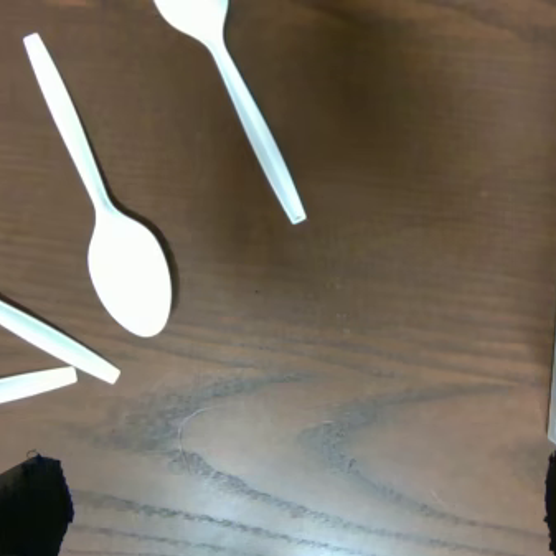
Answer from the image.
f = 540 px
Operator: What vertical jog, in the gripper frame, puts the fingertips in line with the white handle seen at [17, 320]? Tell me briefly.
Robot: It's 5.9 cm down.
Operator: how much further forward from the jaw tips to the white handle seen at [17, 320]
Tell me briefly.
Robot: Approx. 16.9 cm.
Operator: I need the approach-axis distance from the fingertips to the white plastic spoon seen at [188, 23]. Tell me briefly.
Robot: The white plastic spoon seen at [188, 23] is 24.2 cm ahead.
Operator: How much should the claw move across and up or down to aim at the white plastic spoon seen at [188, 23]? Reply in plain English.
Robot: 6.0 cm left and 7.8 cm up to line up with the white plastic spoon seen at [188, 23].
